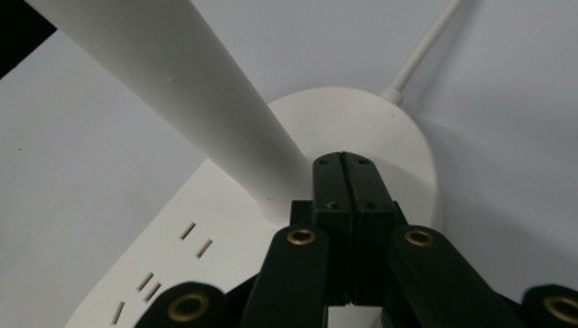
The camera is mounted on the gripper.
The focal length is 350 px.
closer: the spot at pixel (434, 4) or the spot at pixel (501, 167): The spot at pixel (501, 167).
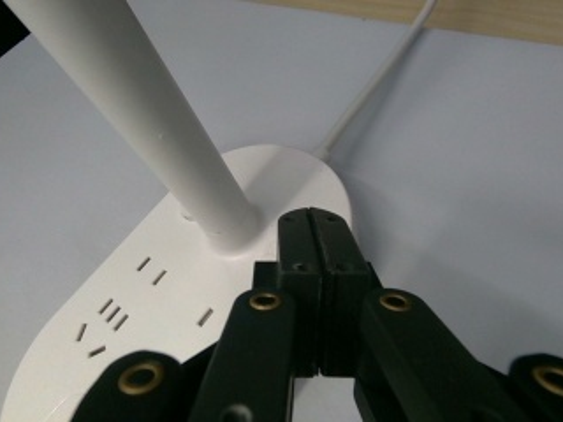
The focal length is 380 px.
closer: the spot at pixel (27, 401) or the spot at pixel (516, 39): The spot at pixel (27, 401).
